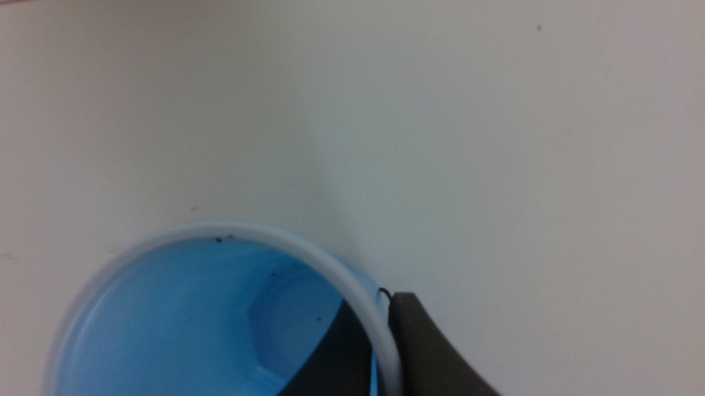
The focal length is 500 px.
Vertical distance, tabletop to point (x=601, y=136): 0 mm.
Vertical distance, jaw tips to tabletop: 57 mm.
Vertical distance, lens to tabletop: 177 mm.
